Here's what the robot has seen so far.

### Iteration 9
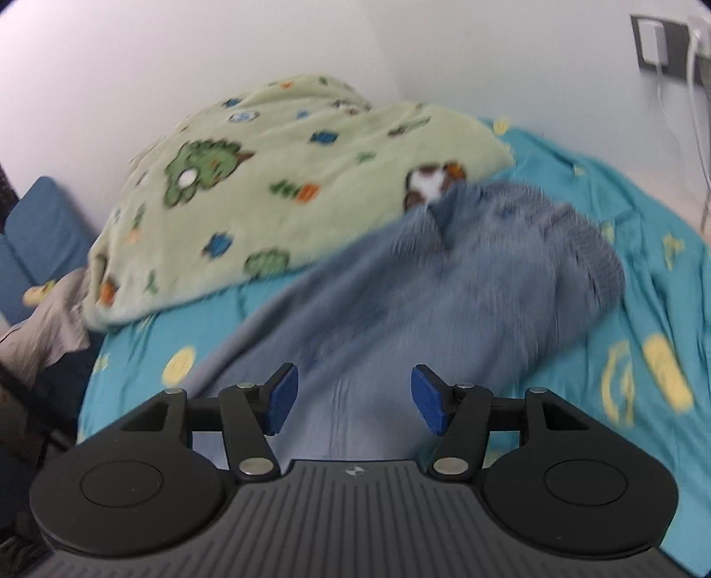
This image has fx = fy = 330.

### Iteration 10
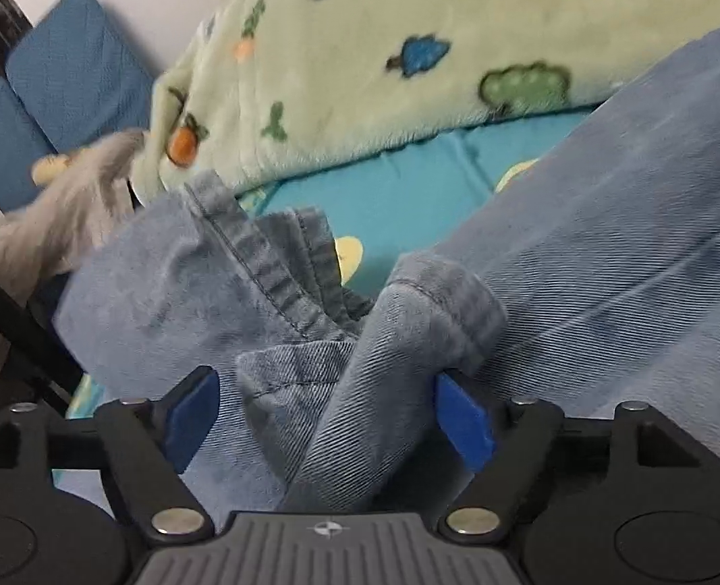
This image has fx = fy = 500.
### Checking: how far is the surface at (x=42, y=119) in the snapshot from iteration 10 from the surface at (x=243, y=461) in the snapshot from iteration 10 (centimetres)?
I get 124.2 centimetres.

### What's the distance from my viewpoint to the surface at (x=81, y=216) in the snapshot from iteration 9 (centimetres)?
Looks like 88.7 centimetres.

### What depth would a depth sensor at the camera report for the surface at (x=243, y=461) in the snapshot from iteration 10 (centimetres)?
Close to 15.4 centimetres.

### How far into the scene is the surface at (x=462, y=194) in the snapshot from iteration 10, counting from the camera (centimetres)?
I'd estimate 31.6 centimetres.

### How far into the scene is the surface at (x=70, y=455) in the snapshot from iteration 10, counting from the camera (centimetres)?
The surface at (x=70, y=455) in the snapshot from iteration 10 sits about 7.8 centimetres away.

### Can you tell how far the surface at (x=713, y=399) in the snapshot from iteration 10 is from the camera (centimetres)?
I'd estimate 9.9 centimetres.

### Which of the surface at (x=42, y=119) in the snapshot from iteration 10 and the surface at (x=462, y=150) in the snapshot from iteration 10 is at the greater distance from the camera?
The surface at (x=42, y=119) in the snapshot from iteration 10 is deeper.

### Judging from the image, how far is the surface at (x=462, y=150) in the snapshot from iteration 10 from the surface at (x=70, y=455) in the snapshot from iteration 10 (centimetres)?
Around 32.6 centimetres, point to point.

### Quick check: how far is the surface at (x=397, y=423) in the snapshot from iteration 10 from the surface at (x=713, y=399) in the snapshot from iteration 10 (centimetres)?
I'd say 8.3 centimetres.

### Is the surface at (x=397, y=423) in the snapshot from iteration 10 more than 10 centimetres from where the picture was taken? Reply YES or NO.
YES

